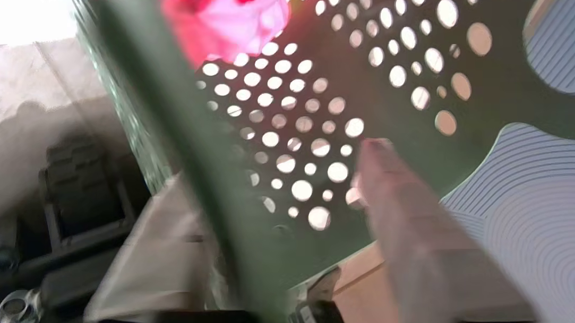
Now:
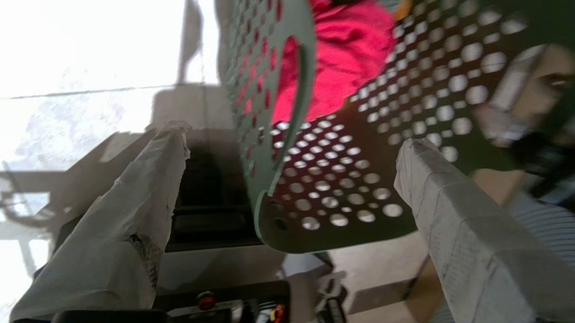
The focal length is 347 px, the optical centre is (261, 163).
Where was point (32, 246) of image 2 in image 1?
out of view
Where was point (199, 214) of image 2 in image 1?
[83, 258]
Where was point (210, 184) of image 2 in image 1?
[97, 192]
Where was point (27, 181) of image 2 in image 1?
out of view
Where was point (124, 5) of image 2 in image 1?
out of view
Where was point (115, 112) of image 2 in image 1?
out of view
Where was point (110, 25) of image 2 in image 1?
out of view
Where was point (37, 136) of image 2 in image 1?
out of view
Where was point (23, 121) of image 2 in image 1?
out of view
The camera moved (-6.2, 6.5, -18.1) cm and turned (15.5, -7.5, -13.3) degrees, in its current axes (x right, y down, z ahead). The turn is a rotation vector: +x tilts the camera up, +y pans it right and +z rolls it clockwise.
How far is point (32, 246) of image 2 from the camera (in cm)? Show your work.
Match in image 1: out of view, so can't triangulate
Depth by eye ~ 69.7 cm
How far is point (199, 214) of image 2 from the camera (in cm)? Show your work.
Match in image 1: (83, 258)
Lens distortion: small
Without the rotation = (83, 258) rotated by (-15.5, 7.5, 13.3) degrees = (94, 316)
Disparity in x = 94 - 199 = -105 px
Pixels from centre = 94 - 261 = -167 px
Depth = (focal length * move right - pixels from centre * move ahead) / disparity = (347 * (-6.2) - (-167) * (-18.1)) / (-105) = (-2151.4 - 3022.7) / (-105) = -5174.1 / (-105) = 49.3 cm
